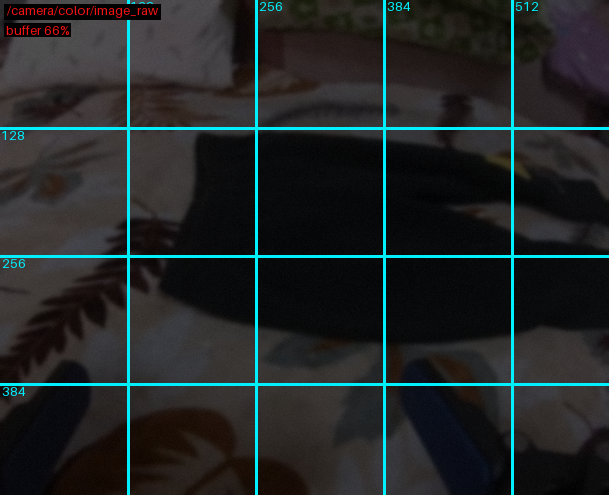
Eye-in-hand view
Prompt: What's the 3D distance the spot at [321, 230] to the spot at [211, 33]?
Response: Taking depth into account, the spot at [321, 230] and the spot at [211, 33] are 14.3 inches apart.

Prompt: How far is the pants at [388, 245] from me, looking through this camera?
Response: The pants at [388, 245] lies at roughly 10.9 inches from the camera.

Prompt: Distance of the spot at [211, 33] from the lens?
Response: Measured from the camera, the spot at [211, 33] is 17.6 inches away.

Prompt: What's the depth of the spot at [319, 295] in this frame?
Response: From the lens, the spot at [319, 295] is about 9.5 inches away.

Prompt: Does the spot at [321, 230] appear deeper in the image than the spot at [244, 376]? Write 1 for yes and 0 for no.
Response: 1

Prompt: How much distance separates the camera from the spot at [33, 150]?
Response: From the viewpoint of this photo, the spot at [33, 150] is 13.8 inches away.

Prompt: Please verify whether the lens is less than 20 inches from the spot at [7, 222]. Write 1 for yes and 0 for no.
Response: 1

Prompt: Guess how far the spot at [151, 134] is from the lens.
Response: Looking through the camera, the spot at [151, 134] is about 15.3 inches away.

